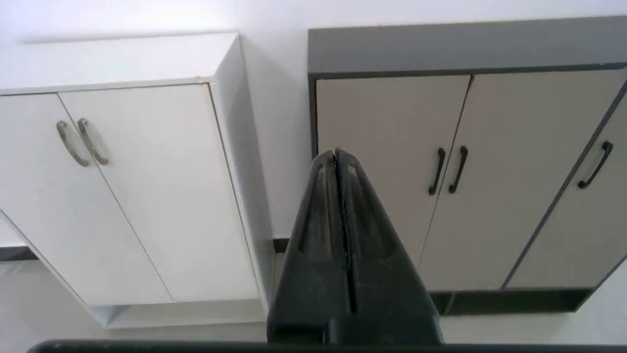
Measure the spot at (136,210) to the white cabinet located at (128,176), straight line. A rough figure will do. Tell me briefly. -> roughly 12 centimetres
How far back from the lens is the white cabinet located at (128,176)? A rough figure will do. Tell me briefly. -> Approximately 76 centimetres.
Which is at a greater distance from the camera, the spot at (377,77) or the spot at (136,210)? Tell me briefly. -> Probably the spot at (136,210).
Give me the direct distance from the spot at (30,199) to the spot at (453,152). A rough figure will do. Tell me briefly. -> Somewhere around 103 centimetres.
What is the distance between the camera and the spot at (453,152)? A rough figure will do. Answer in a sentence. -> I'd say 76 centimetres.
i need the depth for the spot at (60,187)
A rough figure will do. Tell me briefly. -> Around 76 centimetres.
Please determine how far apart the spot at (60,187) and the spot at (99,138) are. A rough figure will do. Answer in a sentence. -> It's about 19 centimetres.
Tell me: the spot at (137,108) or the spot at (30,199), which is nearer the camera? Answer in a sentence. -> I'd say the spot at (137,108).
